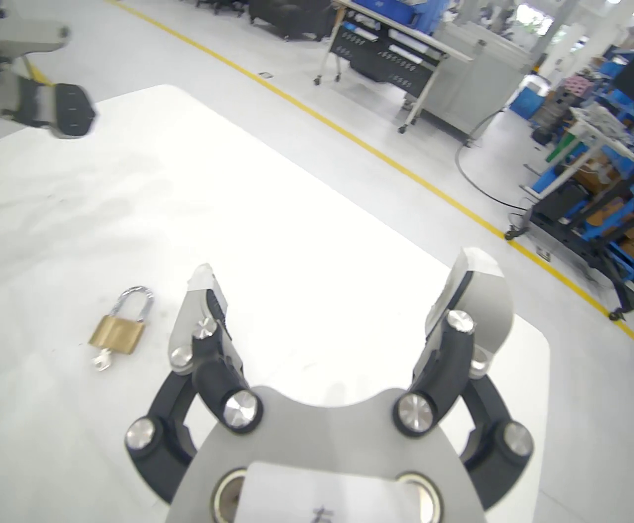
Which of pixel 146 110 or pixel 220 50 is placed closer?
pixel 146 110

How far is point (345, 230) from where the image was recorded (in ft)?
1.396

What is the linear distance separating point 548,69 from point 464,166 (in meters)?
4.178

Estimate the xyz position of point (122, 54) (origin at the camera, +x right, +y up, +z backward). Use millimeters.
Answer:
(-1925, 1913, -2027)

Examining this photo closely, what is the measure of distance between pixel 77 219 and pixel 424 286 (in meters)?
0.544

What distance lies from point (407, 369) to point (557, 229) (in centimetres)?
226.1

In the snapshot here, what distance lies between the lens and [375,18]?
199.6cm

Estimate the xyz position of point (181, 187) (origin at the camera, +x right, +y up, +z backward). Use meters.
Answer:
(-0.234, 0.108, -0.386)

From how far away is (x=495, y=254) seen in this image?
5.369ft

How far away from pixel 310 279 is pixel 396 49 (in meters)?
2.779

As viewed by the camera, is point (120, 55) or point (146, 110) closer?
point (146, 110)

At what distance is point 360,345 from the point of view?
31.4cm

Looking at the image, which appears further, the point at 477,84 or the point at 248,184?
the point at 477,84

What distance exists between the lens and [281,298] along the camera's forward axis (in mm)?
323

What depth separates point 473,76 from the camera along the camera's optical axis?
90.59 inches

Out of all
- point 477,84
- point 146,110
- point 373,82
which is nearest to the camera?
point 146,110

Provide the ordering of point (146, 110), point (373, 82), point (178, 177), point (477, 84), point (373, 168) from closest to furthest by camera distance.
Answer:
point (178, 177), point (146, 110), point (373, 168), point (477, 84), point (373, 82)

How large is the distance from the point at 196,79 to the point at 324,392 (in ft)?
9.020

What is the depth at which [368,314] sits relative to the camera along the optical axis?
34.4cm

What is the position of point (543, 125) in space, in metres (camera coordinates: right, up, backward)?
(3.817, 2.189, -3.800)

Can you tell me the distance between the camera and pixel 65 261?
0.909 feet

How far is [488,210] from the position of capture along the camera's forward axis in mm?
1954

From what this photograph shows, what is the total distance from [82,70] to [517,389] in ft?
10.651
